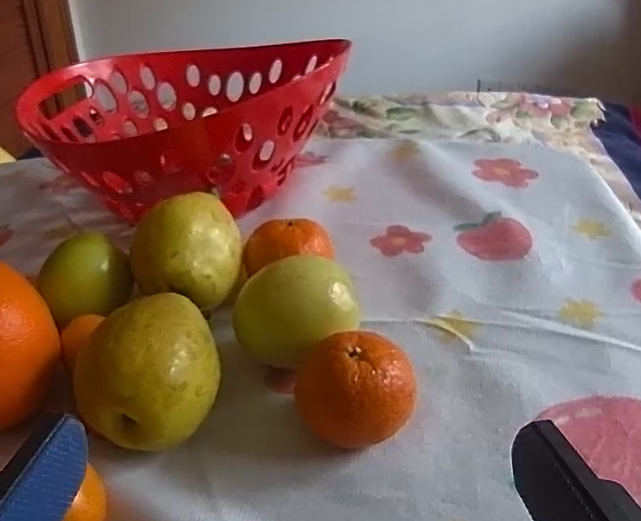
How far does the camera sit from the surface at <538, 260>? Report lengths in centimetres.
29.5
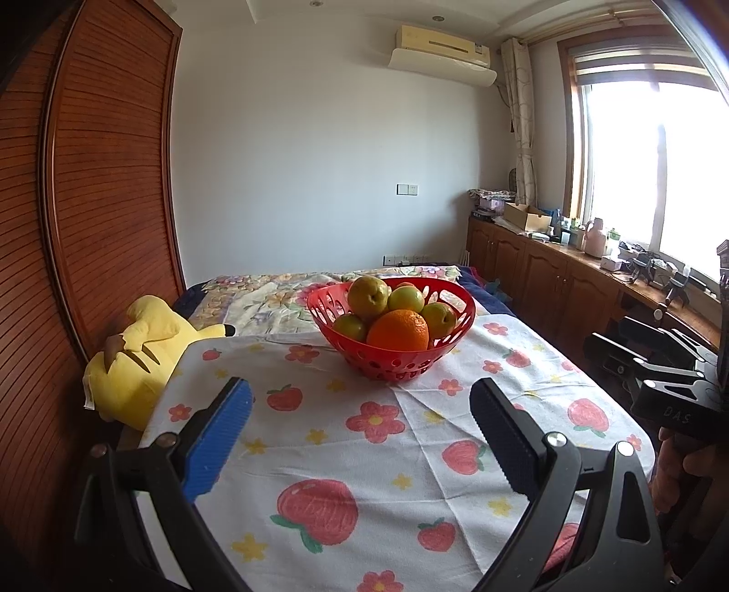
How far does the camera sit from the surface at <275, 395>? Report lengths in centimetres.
35.1
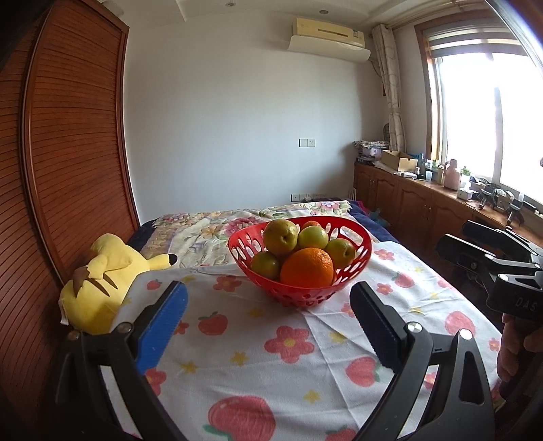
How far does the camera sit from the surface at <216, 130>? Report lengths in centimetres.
184.5
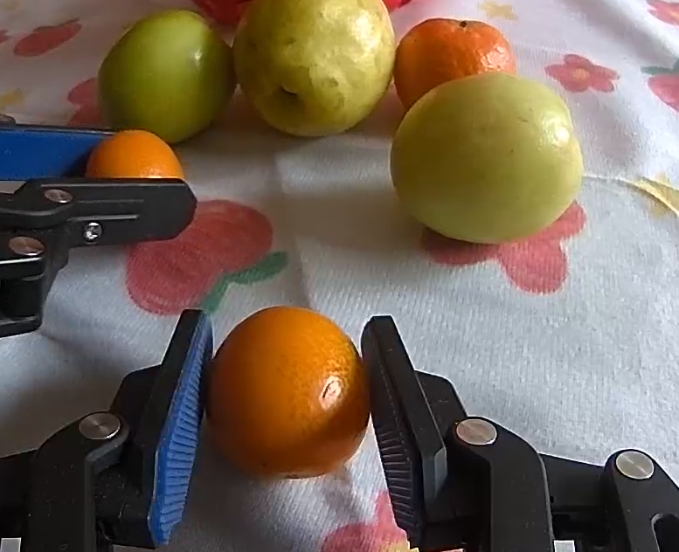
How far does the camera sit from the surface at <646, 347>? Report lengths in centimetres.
13.3
